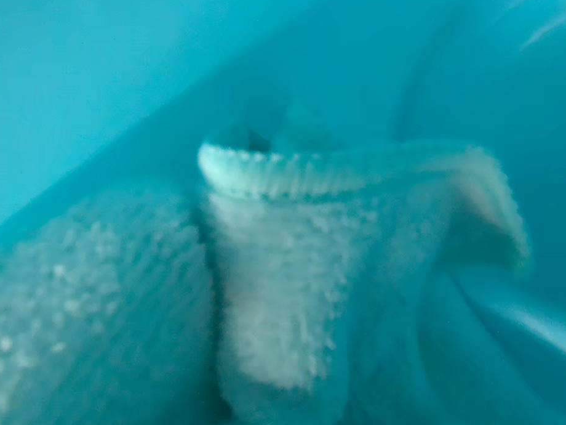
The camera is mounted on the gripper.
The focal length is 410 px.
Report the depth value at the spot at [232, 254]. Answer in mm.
73 millimetres
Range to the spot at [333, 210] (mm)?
71 millimetres
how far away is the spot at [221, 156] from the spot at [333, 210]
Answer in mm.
21 millimetres
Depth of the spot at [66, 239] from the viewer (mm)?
65 millimetres
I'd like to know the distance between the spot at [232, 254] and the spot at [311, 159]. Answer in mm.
21 millimetres
